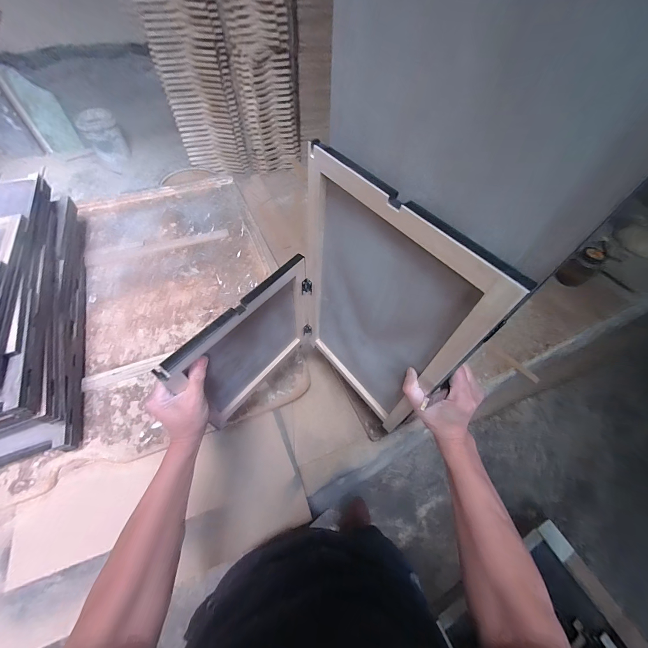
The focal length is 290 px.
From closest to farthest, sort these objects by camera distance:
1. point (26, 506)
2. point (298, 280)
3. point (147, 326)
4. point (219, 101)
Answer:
point (298, 280)
point (26, 506)
point (147, 326)
point (219, 101)

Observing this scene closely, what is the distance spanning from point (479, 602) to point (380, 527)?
3.180 ft

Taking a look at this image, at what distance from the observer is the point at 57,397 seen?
575mm

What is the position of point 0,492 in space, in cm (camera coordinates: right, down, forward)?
(-66.1, 34.3, 58.6)

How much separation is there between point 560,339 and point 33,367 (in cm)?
133.2

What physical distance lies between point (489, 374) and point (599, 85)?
78.6 centimetres

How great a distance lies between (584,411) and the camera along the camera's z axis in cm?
135.6

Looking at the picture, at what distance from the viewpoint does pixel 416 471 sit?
4.241 feet

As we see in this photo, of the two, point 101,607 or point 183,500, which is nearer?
point 101,607

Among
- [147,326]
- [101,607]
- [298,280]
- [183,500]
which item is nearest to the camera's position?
[101,607]

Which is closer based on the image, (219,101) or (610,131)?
(610,131)

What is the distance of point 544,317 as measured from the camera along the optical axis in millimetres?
915

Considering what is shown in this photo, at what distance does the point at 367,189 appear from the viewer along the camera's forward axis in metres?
0.325

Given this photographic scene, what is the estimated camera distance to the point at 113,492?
0.629 m

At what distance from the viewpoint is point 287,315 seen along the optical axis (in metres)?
0.553

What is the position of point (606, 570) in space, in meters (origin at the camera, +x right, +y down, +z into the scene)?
(1.007, 0.880, 1.025)

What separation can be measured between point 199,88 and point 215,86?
4.74 inches

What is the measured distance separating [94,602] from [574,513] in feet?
5.173

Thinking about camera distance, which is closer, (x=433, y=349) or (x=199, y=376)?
(x=433, y=349)

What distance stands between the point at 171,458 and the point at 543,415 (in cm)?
167.6

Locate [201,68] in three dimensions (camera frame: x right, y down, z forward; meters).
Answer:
(-0.899, -1.874, 2.110)

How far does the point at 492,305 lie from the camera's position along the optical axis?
257mm

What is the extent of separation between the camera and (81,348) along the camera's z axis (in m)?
0.731
